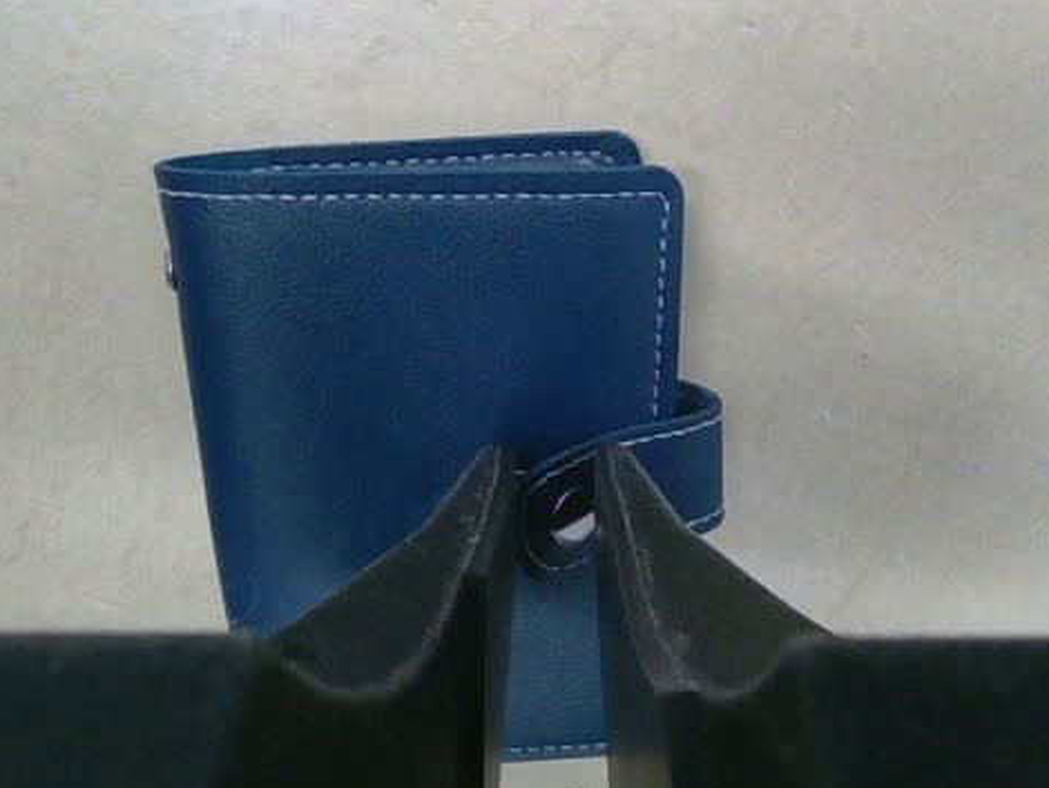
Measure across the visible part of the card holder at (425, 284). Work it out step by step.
Actual size ≈ 8.6 cm
Edge pixels: (207, 480), (722, 409)
Size in pixels = √((722 - 207)² + (480 - 409)²) = 520 px
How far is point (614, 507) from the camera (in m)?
0.12
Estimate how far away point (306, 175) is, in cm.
14.1
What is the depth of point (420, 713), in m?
0.06
